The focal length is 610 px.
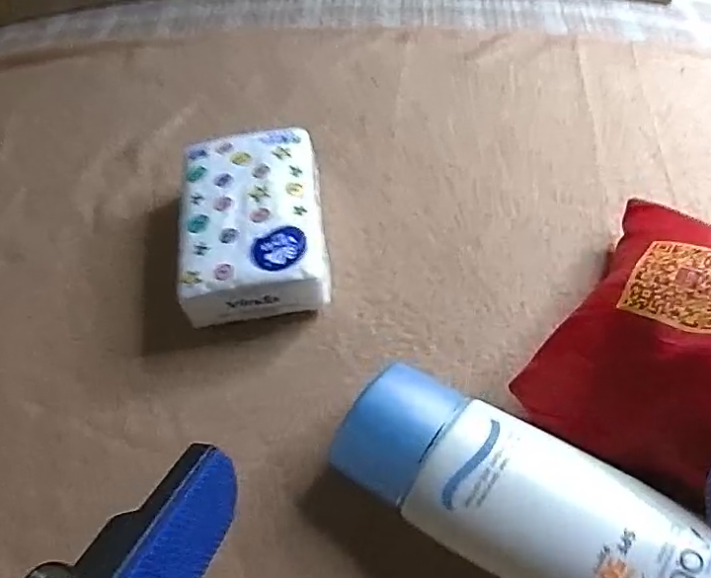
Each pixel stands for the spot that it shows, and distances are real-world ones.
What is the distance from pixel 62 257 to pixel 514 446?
0.211 m

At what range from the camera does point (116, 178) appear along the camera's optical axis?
11.04 inches

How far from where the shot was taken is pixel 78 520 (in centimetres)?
19.9

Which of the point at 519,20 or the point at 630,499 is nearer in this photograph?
the point at 630,499

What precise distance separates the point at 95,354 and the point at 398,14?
245 mm

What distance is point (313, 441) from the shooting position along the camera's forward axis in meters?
0.208

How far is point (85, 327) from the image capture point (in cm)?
24.0

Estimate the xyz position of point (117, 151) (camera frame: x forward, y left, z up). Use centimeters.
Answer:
(29.0, 12.4, 6.8)

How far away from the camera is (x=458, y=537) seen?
6.47 inches

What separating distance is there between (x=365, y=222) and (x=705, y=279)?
136 millimetres

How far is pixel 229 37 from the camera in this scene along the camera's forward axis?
0.330 metres

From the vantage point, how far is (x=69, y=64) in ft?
1.099

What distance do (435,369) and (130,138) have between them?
7.68 inches

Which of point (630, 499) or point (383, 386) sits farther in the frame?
point (383, 386)

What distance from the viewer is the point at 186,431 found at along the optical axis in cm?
21.4

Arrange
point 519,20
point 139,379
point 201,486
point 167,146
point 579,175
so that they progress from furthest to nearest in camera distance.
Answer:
point 519,20 > point 167,146 > point 579,175 > point 139,379 > point 201,486

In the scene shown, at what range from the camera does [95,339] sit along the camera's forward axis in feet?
0.776

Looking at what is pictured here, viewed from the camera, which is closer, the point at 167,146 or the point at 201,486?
the point at 201,486

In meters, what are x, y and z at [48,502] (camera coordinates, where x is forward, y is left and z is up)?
(0.203, 0.121, -0.080)

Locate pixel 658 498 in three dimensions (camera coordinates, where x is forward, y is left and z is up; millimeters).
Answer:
(158, -88, -64)

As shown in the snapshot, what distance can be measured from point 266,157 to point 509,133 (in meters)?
0.115

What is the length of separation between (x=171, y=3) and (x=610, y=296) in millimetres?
329

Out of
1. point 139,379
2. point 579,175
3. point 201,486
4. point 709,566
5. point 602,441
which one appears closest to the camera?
point 201,486
